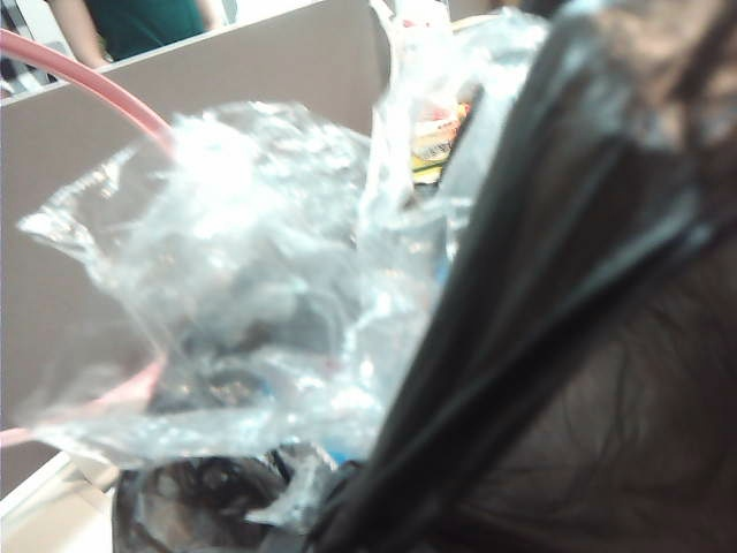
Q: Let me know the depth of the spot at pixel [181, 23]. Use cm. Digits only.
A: 137.7
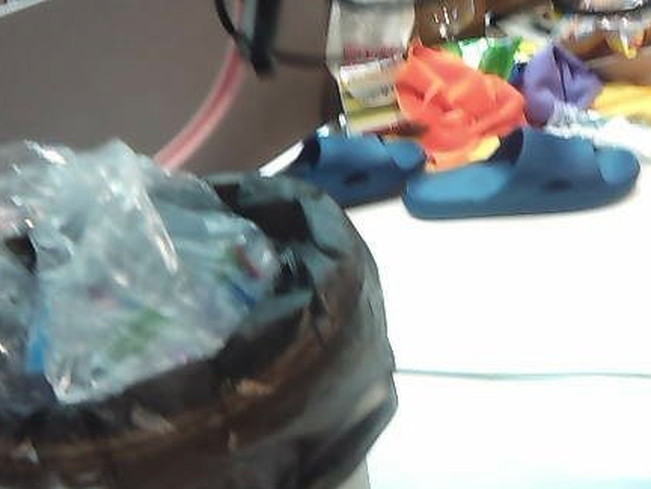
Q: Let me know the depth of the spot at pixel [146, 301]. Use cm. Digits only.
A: 29.7
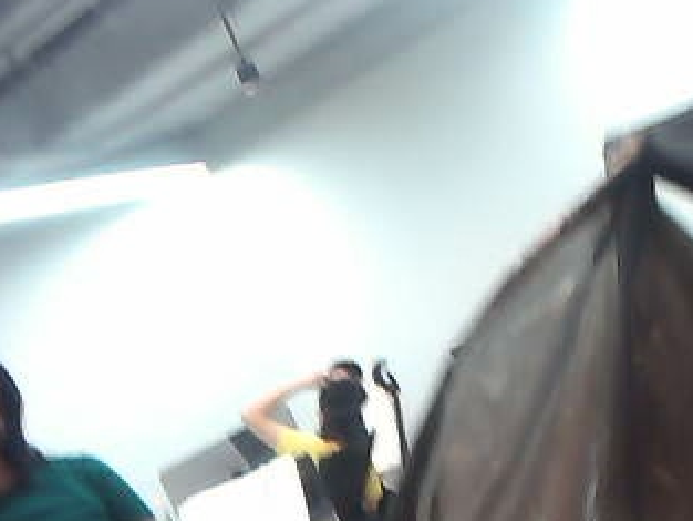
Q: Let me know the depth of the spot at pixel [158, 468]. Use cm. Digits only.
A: 532.5
